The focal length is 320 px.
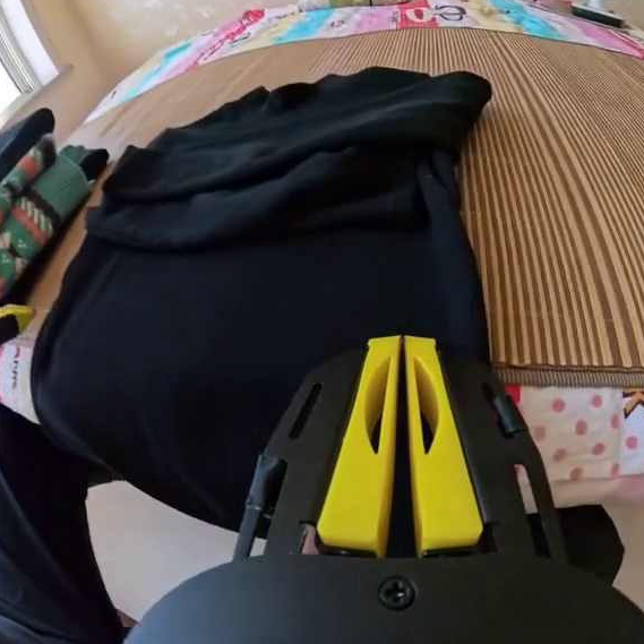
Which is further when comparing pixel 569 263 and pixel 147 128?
pixel 147 128

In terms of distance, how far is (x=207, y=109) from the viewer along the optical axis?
505mm

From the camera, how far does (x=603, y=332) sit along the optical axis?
0.156m

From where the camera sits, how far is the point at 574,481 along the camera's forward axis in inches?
5.16

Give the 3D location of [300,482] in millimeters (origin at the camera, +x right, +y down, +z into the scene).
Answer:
(-6, 36, 68)

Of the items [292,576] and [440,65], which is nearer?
[292,576]

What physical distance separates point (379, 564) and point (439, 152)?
284 mm

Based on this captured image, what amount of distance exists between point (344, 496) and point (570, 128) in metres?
0.434

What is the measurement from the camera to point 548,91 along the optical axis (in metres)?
0.304

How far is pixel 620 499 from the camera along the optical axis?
0.402ft

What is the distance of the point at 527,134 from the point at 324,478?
383 millimetres

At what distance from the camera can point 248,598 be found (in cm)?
4.2

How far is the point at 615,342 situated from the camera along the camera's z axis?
150mm

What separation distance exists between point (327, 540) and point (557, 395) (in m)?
0.168

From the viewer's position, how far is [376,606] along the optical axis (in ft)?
0.124

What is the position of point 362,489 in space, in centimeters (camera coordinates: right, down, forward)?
(0.8, 3.7, 6.4)

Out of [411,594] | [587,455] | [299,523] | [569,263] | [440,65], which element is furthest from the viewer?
[440,65]

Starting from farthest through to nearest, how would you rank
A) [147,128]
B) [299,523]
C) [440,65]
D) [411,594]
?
[147,128], [440,65], [299,523], [411,594]

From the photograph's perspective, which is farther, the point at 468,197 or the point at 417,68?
the point at 417,68

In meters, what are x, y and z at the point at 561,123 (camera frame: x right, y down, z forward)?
(0.268, -0.249, 0.263)

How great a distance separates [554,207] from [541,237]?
0.042 metres

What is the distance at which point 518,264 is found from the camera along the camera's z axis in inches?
7.76

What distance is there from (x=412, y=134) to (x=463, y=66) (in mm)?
330
